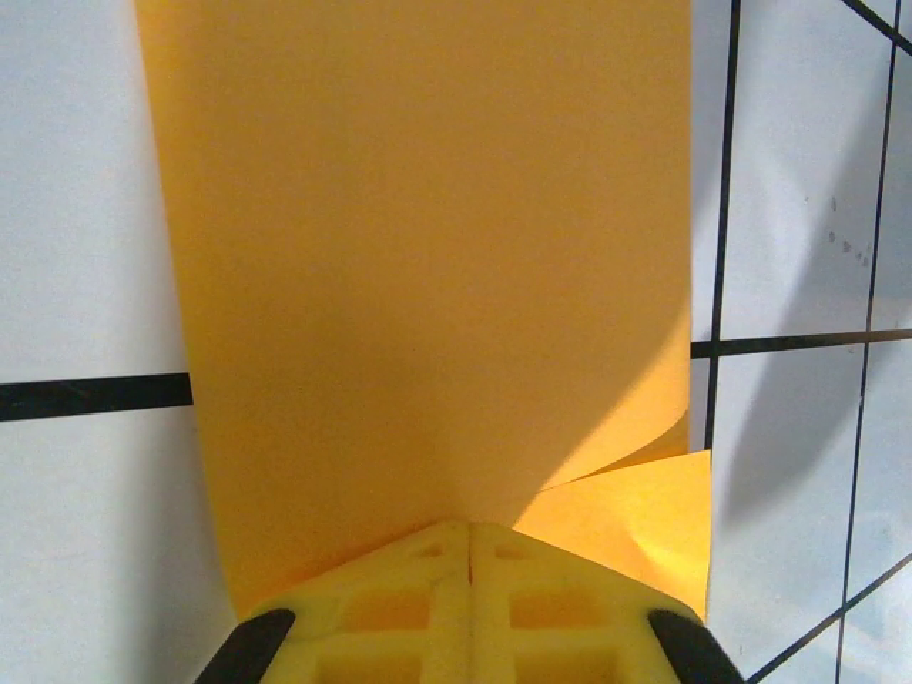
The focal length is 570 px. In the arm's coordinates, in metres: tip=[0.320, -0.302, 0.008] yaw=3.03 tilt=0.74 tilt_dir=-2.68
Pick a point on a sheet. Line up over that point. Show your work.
Sheet: pixel (429, 257)
Spot straight below the gripper: (457, 547)
Gap right in the picture ~ -0.006 m
Gap up in the picture ~ 0.049 m
Picture right, in the arm's axes = (cos(yaw), sin(yaw)) = (cos(3.03), sin(3.03)) = (-0.994, 0.111)
Picture up, in the arm's axes = (-sin(yaw), cos(yaw)) = (-0.111, -0.994)
Move = gap right * picture right + gap up * picture up = -0.006 * (-0.994, 0.111) + 0.049 * (-0.111, -0.994) = (0.001, -0.049) m
Goal = tip + move = (0.320, -0.302) + (0.001, -0.049) = (0.321, -0.351) m
Distance to move = sqrt(0.001**2 + (-0.049)**2) = 0.049 m
Already lined up (within 0.02 m)? 0.049 >= 0.02, so no
